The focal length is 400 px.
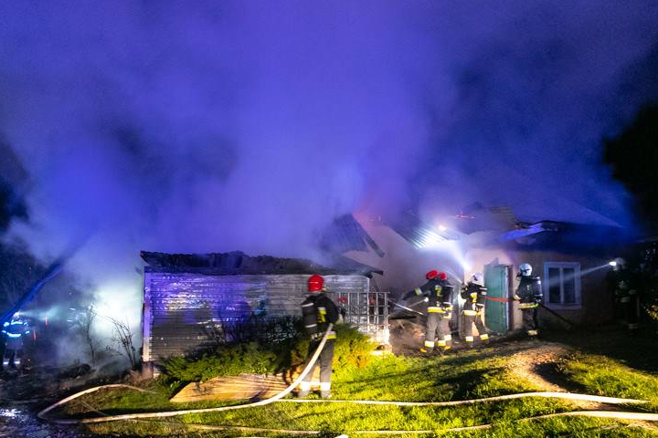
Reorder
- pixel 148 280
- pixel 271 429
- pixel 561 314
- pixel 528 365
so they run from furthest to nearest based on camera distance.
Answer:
pixel 561 314 → pixel 148 280 → pixel 528 365 → pixel 271 429

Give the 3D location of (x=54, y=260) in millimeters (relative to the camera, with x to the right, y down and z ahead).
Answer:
(-9012, 1404, 13713)

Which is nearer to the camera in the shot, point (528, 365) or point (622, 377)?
point (622, 377)

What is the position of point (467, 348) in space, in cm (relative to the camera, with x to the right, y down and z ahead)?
(354, 331, 989)

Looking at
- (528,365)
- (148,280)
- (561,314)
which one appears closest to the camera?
(528,365)

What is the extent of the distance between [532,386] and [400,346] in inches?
228

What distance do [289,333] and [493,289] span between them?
22.0 ft

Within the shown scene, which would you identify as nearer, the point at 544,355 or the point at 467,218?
the point at 544,355

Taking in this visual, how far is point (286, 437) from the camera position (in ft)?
14.2

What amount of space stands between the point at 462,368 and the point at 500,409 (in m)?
2.62

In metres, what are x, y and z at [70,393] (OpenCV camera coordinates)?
(-4.96, 3.39, 7.90)

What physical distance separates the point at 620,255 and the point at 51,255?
18458 mm

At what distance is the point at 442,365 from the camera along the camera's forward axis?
7.61 m

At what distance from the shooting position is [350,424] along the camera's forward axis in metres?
4.61

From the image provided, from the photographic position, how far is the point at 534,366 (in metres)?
6.11

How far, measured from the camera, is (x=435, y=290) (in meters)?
8.90

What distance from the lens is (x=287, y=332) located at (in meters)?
8.73

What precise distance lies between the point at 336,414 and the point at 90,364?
8.77m

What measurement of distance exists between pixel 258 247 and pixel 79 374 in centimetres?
502

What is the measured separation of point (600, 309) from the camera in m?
11.8

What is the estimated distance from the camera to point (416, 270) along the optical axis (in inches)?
509

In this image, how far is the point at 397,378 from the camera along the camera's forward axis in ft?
22.7

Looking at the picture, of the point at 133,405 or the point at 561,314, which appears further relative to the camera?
the point at 561,314
